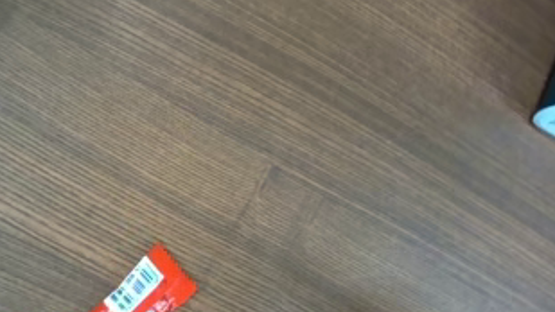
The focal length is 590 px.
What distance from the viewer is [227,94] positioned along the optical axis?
1.086 ft

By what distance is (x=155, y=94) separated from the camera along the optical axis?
1.032 feet

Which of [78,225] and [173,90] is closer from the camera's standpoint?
[78,225]

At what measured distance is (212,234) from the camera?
32.6cm

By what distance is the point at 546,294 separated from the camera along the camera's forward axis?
0.415 metres

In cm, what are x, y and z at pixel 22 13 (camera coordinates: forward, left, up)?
(28.8, 13.3, 7.5)

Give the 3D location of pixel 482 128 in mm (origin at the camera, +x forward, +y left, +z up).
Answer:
(397, -126, 17)

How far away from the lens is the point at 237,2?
33.5 cm

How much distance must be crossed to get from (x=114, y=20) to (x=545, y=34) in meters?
0.282

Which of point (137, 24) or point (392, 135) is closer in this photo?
point (137, 24)

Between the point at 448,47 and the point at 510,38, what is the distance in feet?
0.156

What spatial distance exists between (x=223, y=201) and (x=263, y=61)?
0.274 ft

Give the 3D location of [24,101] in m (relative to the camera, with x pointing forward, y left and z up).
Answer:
(0.287, 0.132, 0.029)

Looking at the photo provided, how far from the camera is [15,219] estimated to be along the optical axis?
283 mm

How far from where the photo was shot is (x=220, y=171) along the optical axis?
1.077 feet

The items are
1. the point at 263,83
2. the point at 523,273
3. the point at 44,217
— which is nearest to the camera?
the point at 44,217

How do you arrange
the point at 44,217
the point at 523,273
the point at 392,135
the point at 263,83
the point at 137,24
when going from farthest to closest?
1. the point at 523,273
2. the point at 392,135
3. the point at 263,83
4. the point at 137,24
5. the point at 44,217

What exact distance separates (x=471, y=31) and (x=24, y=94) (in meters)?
0.277

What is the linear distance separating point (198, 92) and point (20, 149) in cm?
10.2

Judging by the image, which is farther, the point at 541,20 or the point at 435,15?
the point at 541,20

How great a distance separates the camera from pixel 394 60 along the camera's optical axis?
0.374m

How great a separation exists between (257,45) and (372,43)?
0.074 meters

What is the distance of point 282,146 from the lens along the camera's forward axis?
344 millimetres
